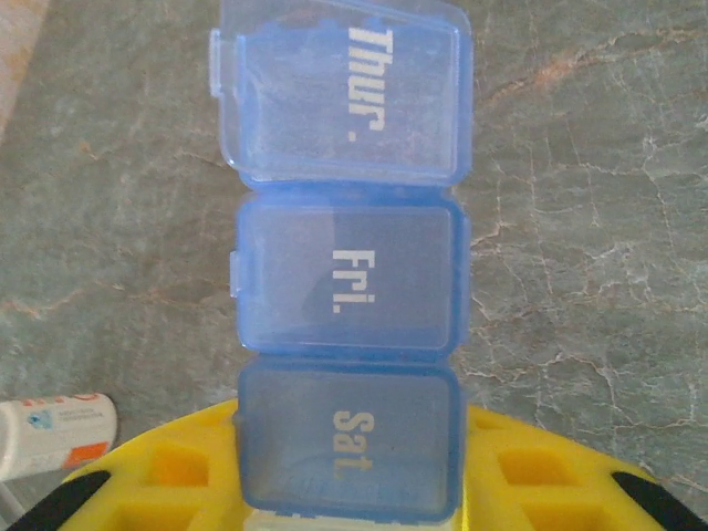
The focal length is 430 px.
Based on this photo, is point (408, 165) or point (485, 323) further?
point (485, 323)

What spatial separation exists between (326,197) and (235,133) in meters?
0.019

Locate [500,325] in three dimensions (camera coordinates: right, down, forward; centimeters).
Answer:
(6.0, 2.7, 18.2)

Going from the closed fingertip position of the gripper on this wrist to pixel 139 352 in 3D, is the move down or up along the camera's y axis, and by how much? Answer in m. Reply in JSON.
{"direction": "down", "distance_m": 0.026}

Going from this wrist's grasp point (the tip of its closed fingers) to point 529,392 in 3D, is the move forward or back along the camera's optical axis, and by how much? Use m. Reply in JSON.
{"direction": "forward", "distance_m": 0.079}

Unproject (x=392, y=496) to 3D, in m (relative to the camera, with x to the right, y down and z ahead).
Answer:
(0.006, 0.039, 0.072)

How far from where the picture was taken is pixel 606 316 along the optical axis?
0.538 ft

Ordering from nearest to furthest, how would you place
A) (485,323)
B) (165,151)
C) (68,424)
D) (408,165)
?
(408,165) < (485,323) < (68,424) < (165,151)

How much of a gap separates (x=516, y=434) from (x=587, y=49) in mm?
180

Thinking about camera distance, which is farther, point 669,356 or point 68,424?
point 68,424

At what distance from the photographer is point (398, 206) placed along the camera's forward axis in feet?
0.234

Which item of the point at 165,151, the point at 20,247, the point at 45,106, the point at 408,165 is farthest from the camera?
the point at 45,106

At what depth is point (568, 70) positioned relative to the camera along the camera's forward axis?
0.188 m

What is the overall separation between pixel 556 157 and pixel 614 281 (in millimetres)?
57

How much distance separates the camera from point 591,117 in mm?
180

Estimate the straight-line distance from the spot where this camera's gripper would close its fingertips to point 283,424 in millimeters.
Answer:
25

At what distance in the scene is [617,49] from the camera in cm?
17.9

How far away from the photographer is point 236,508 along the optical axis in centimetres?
6.0

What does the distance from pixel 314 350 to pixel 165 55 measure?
0.353 meters

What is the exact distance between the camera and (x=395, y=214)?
0.234ft

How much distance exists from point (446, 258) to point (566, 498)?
0.037m

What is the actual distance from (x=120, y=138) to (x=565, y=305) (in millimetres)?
352

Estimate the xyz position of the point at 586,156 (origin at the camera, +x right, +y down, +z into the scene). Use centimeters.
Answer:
(9.4, -4.4, 17.8)

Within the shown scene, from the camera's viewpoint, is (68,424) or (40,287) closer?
(68,424)

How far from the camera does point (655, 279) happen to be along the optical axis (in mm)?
159

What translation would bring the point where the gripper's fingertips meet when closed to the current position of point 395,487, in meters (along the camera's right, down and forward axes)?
(0.006, 0.002, -0.022)

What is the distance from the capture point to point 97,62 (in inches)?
15.44
